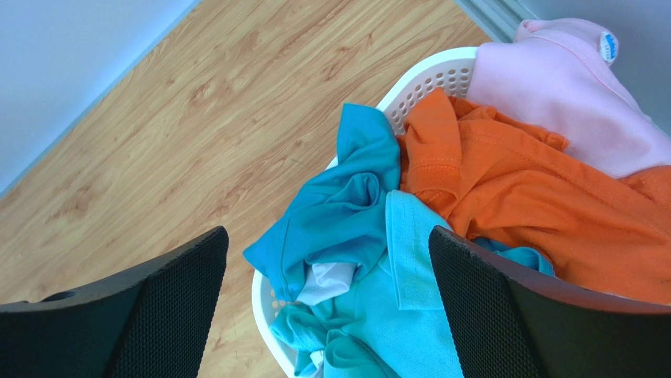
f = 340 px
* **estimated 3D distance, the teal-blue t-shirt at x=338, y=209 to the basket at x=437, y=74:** 162 millimetres
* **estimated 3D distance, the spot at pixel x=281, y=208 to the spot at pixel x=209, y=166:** 143 millimetres
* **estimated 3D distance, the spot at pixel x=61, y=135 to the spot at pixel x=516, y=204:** 792 millimetres
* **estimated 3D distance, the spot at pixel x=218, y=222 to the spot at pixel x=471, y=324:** 437 millimetres
